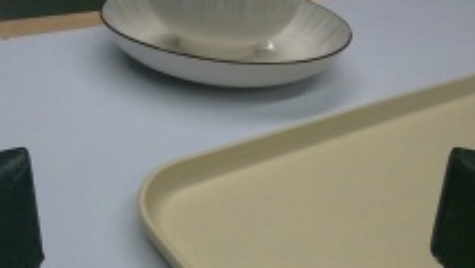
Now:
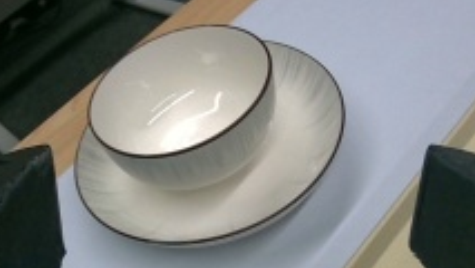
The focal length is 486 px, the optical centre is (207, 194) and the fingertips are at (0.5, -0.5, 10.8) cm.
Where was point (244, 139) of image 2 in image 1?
[268, 2]
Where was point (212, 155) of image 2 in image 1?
out of view
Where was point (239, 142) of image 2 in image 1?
[264, 1]
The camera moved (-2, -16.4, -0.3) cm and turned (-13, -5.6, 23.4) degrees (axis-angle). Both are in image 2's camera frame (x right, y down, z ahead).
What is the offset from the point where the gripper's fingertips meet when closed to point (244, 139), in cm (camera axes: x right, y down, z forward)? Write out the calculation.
Match in image 1: (268, 2)
Lens distortion: small
Without the rotation = (268, 2) rotated by (13, 5.6, -23.4) degrees = (209, -161)
Parallax in y = -161 - 139 = -300 px
Pixels from centre = -161 - 194 = -355 px
Depth = (focal length * move down - pixels from centre * move ahead) / parallax = (486 * (-16.4) - (-355) * (-0.3)) / (-300) = (-7970.4 - 106.5) / (-300) = -8076.9 / (-300) = 26.9 cm
Right of the camera = (x - centre x) * depth / focal length = (244 - 207) * 26.9 / 486 = 2.0 cm
Down from the camera = (y - centre y) * depth / focal length = (139 - 194) * 26.9 / 486 = -3.0 cm
From the fingertips = (right, down, depth) - fingertips = (2.0, -3.0, 26.9) - (0.5, -0.5, 10.8) = (1.5, -2.5, 16.1) cm
Between the fingers? no
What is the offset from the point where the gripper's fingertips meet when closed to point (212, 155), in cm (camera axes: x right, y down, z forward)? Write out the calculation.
Match in image 1: out of view, so can't triangulate
Depth by eye ~ 25.9 cm
Right of the camera = (x - centre x) * depth / focal length = (212 - 207) * 25.9 / 486 = 0.3 cm
Down from the camera = (y - centre y) * depth / focal length = (155 - 194) * 25.9 / 486 = -2.1 cm
From the fingertips = (right, down, depth) - fingertips = (0.3, -2.1, 25.9) - (0.5, -0.5, 10.8) = (-0.2, -1.6, 15.1) cm
Between the fingers? no
